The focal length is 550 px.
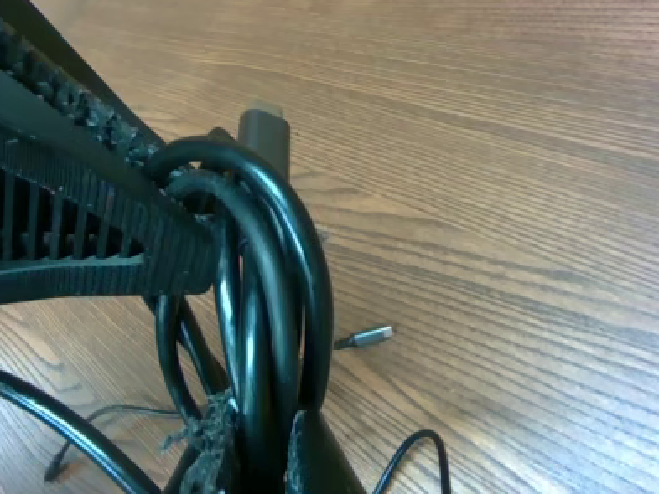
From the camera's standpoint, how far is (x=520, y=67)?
1.493ft

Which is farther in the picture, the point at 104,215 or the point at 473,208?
the point at 473,208

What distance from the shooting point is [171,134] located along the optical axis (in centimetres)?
60.8

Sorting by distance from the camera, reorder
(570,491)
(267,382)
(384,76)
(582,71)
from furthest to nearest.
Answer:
1. (384,76)
2. (582,71)
3. (570,491)
4. (267,382)

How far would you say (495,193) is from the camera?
41.9 centimetres

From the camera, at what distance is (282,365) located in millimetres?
94

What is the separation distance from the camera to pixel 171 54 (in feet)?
2.217

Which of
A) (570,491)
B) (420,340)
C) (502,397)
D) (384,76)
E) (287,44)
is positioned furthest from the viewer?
(287,44)

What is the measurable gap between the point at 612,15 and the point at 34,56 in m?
0.462

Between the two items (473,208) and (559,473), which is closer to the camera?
(559,473)

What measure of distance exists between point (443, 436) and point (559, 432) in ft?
0.224

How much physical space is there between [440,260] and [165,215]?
13.06 inches

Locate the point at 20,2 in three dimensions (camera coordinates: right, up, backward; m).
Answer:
(-0.067, 0.053, -0.110)

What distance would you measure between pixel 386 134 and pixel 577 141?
15.1cm

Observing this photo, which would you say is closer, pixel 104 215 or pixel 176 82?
pixel 104 215

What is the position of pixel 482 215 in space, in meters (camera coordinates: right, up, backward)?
(0.112, 0.024, -0.415)

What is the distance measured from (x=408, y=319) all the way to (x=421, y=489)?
113 millimetres

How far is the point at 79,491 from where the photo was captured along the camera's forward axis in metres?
0.459

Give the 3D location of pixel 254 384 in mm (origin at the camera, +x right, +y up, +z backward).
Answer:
(-13, -23, -91)

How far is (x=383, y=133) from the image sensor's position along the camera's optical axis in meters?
0.485

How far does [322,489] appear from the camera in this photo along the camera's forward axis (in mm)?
63

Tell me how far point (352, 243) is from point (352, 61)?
0.201m

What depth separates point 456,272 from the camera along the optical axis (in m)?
0.406
